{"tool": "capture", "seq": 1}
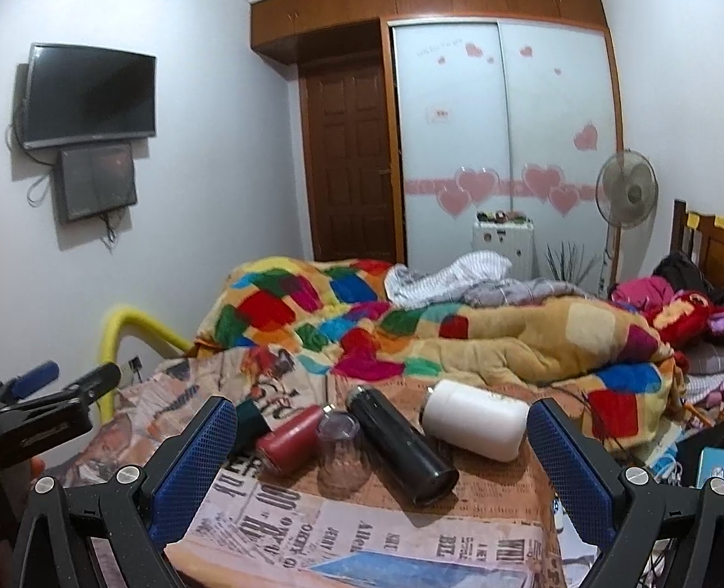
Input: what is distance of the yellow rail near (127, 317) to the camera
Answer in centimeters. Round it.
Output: 129 cm
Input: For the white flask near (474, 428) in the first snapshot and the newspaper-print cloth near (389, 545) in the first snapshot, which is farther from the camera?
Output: the white flask
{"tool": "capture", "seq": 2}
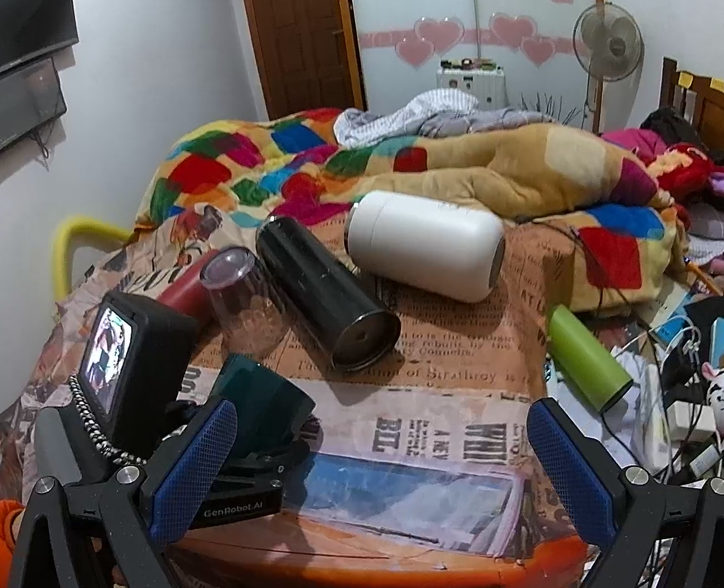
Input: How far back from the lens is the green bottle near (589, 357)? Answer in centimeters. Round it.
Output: 37 cm
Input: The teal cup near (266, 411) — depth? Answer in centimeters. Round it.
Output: 21 cm
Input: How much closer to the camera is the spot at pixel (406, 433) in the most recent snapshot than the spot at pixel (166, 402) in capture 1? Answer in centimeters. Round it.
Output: 47 cm
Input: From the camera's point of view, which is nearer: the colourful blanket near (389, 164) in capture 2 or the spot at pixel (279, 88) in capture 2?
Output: the colourful blanket near (389, 164) in capture 2
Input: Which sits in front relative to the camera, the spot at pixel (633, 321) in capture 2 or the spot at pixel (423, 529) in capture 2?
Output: the spot at pixel (423, 529) in capture 2
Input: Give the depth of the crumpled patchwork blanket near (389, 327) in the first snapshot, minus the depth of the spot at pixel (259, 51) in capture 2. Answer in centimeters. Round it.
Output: -127 cm
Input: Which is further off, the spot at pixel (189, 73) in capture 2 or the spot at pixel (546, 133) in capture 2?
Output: the spot at pixel (189, 73) in capture 2
